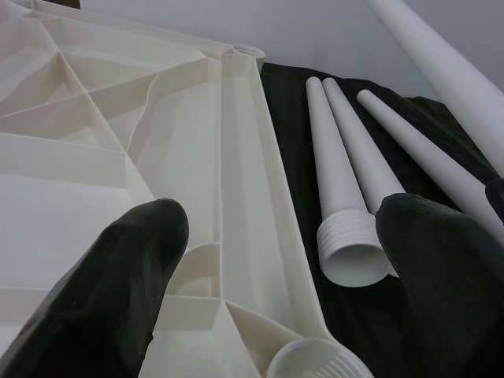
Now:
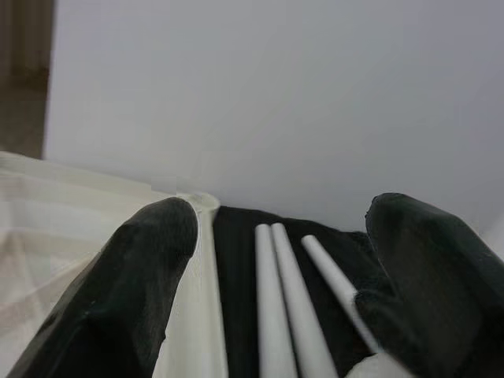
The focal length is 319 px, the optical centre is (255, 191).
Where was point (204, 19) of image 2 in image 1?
out of view
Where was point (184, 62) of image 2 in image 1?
out of view
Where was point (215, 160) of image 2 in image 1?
out of view
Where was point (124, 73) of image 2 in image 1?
out of view
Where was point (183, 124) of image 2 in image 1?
out of view
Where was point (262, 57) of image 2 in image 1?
out of view
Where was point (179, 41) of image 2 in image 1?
out of view
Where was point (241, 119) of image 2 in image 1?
out of view
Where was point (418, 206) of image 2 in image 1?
on the gripper
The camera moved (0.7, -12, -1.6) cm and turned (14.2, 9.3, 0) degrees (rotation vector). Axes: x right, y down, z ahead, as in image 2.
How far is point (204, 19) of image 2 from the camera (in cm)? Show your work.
In image 1: out of view, so can't triangulate
Depth ≈ 43.8 cm
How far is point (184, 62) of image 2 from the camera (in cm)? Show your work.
In image 1: out of view, so can't triangulate
Depth ≈ 45.9 cm
